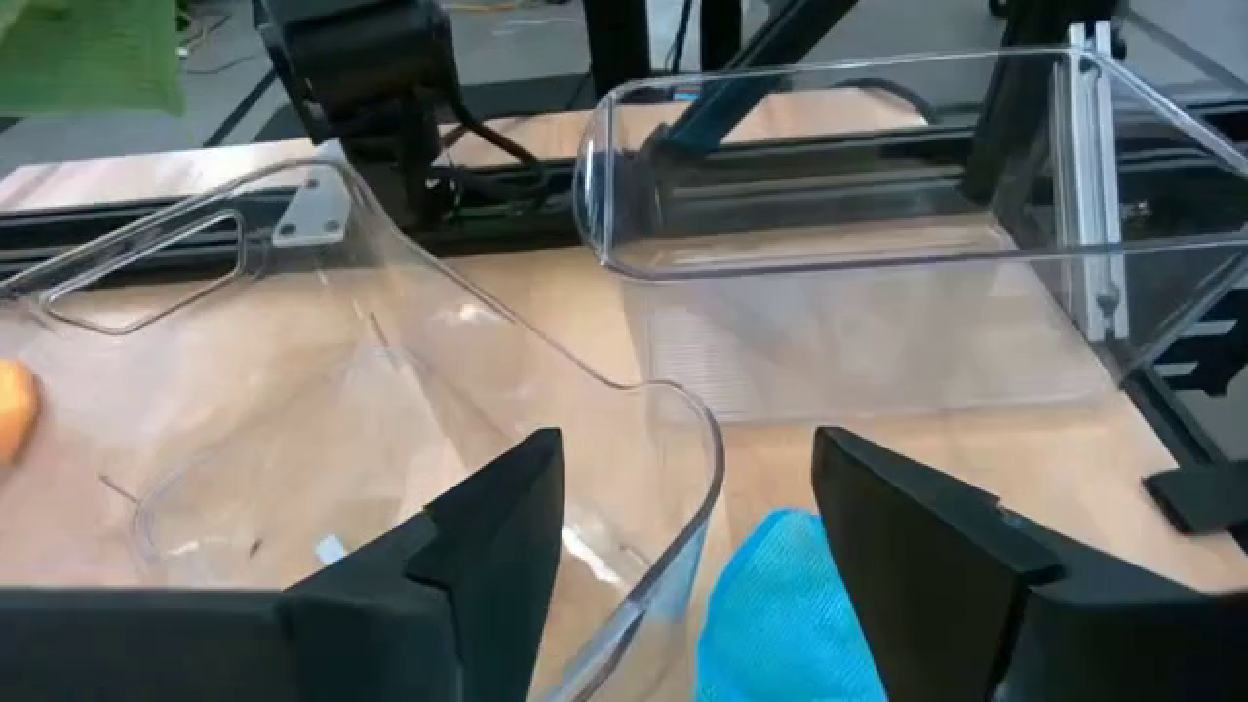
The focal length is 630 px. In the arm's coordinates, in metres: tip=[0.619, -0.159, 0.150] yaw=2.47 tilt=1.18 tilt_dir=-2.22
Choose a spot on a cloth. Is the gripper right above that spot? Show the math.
Cloth: pixel (782, 644)
Where the gripper would land: below the picture
Gap right in the picture ≈ 0.033 m
Gap up in the picture ≈ 0.023 m
Picture right, in the arm's axes = (cos(yaw), sin(yaw)) = (cos(2.47), sin(2.47)) = (-0.783, 0.622)
Picture up, in the arm's axes = (-sin(yaw), cos(yaw)) = (-0.622, -0.783)
Move = gap right · picture right + gap up · picture up = 0.033 · (-0.783, 0.622) + 0.023 · (-0.622, -0.783) = (-0.040, 0.003) m
New position = tip + move = (0.619, -0.159) + (-0.040, 0.003) = (0.579, -0.156) m
Distance to move = √((-0.040)² + 0.003²) = 0.040 m
Lined up (within 0.02 m)? 0.040 ≥ 0.02, so no
